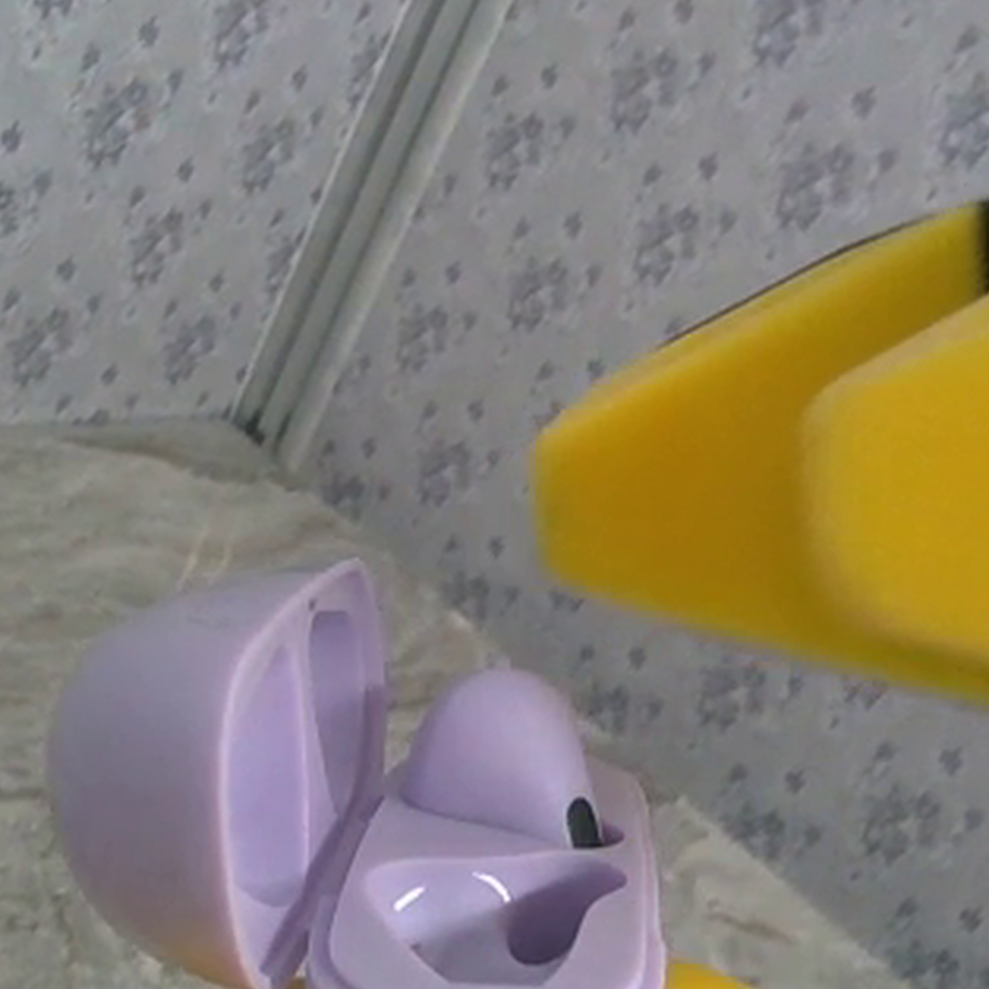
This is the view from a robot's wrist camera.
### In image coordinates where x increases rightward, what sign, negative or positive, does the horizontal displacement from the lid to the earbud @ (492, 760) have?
positive

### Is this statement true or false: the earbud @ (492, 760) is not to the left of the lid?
true

